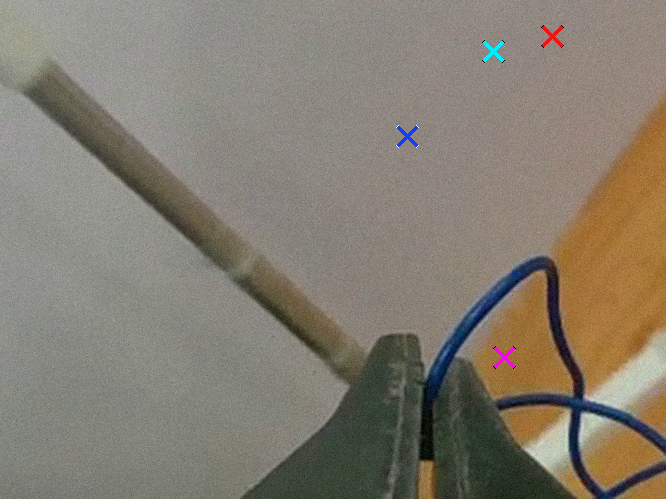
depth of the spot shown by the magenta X 89.4 cm
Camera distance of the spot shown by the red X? 88.6 cm
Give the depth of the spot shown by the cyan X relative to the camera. 85.2 cm
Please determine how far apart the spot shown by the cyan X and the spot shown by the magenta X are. 26.5 cm
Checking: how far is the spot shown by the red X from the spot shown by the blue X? 17.5 cm
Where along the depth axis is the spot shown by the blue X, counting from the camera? 82.4 cm
